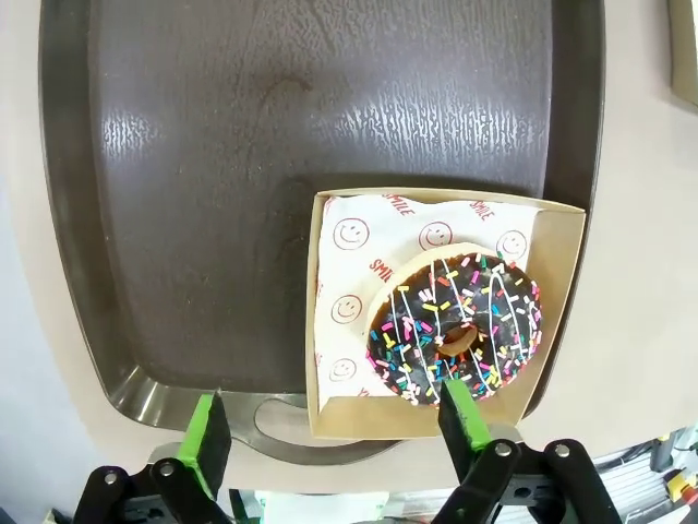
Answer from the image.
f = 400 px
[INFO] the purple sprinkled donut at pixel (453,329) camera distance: 7.4 in
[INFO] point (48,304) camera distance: 8.8 in
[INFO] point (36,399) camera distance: 10.5 in
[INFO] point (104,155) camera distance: 7.3 in
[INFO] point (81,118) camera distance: 6.7 in
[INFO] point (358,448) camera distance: 9.2 in
